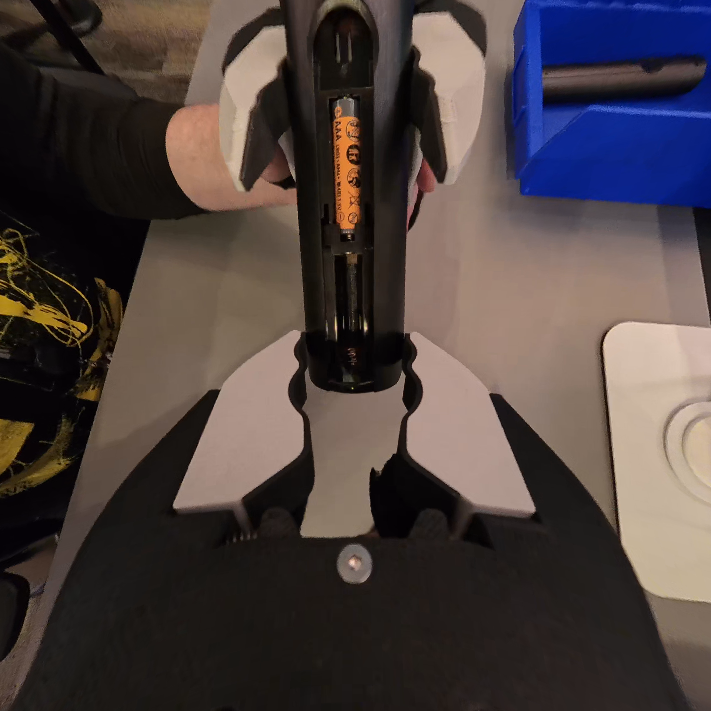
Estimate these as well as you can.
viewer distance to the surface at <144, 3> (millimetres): 1474
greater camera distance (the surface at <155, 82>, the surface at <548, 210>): surface at <155, 82>
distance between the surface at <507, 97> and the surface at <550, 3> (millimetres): 78
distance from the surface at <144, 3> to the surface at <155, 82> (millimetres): 523
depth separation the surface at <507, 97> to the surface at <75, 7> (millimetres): 1072
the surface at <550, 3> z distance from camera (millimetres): 311
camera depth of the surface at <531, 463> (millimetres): 71
